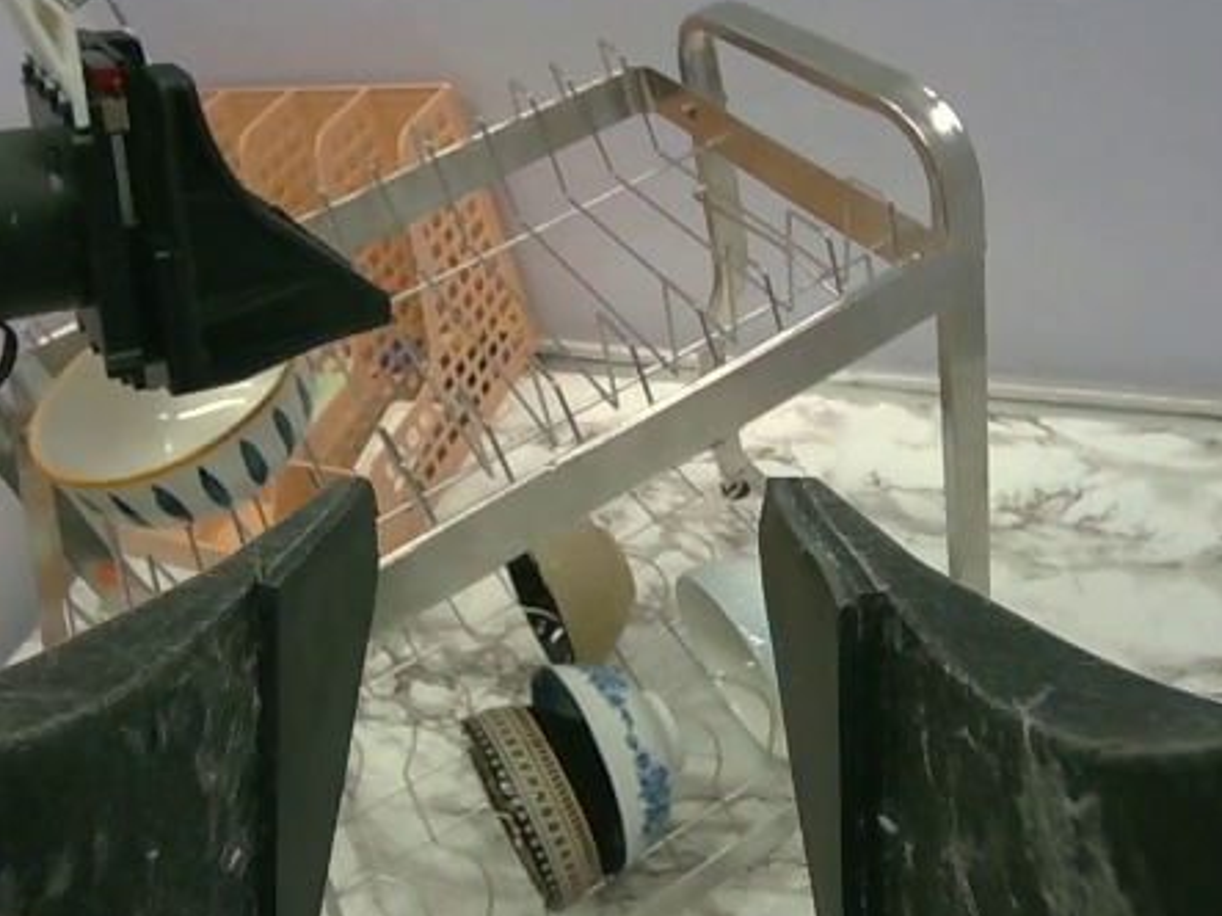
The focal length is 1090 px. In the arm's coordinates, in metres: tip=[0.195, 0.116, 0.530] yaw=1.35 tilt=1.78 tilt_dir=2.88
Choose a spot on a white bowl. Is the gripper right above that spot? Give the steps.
White bowl: pixel (158, 459)
Where the gripper would land: below the picture
Offset right in the picture: about -0.192 m
Offset up in the picture: about 0.183 m
Picture right, in the arm's axes = (cos(yaw), sin(yaw)) = (cos(1.35), sin(1.35)) = (0.219, 0.976)
Picture up, in the arm's axes = (-sin(yaw), cos(yaw)) = (-0.976, 0.219)
Move = offset right * picture right + offset up * picture up = -0.192 * (0.219, 0.976) + 0.183 * (-0.976, 0.219) = (-0.221, -0.147) m
Target = tip + move = (0.195, 0.116) + (-0.221, -0.147) = (-0.026, -0.031) m
Length of the move = sqrt((-0.221)^2 + (-0.147)^2) = 0.265 m
Lined up (within 0.02 m)? 0.265 >= 0.02, so no
